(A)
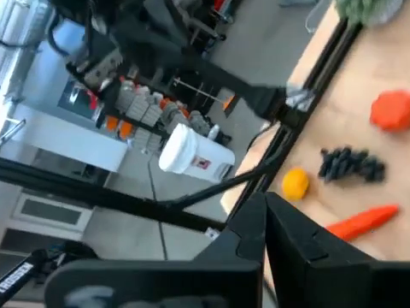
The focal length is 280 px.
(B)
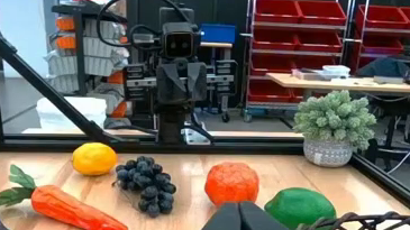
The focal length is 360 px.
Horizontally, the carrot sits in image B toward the left.
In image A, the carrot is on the right.
